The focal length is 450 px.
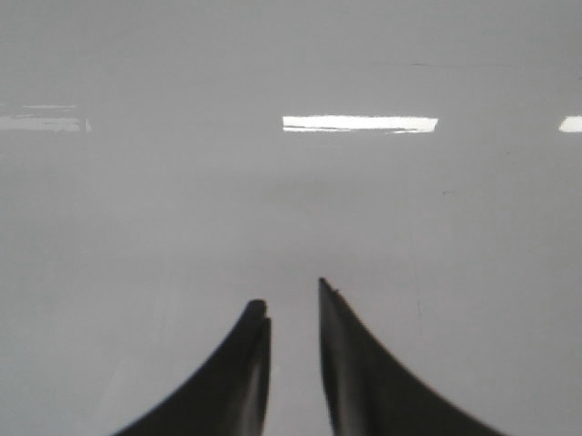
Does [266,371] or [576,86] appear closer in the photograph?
[266,371]

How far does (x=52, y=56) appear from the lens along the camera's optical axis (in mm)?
369

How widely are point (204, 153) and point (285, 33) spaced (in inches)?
4.54

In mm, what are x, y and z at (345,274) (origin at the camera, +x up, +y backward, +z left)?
(-46, -374, -45)

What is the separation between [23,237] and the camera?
39.4cm

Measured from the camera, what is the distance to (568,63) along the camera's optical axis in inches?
13.19

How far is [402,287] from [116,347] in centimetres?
25.4

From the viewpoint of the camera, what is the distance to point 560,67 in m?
0.336

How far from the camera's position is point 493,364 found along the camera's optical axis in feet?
1.226

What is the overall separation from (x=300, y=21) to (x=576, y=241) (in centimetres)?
27.4

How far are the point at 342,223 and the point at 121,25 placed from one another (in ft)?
0.786

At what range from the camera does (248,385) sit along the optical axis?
0.076 meters

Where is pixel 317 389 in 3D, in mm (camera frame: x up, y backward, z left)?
(-148, -393, -23)

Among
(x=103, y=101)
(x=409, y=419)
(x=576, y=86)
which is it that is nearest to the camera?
(x=409, y=419)

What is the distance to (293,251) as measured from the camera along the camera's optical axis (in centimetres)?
37.5

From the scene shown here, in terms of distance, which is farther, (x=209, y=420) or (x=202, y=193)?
(x=202, y=193)

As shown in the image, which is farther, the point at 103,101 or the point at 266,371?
the point at 103,101

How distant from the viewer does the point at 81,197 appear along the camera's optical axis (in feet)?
1.262

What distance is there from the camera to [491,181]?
0.353 m

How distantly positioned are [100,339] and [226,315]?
116 millimetres

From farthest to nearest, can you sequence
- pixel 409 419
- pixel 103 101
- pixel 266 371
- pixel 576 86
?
pixel 103 101
pixel 576 86
pixel 266 371
pixel 409 419

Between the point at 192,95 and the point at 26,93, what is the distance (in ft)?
0.461

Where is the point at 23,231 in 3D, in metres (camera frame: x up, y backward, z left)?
(-0.011, -0.393, 0.232)
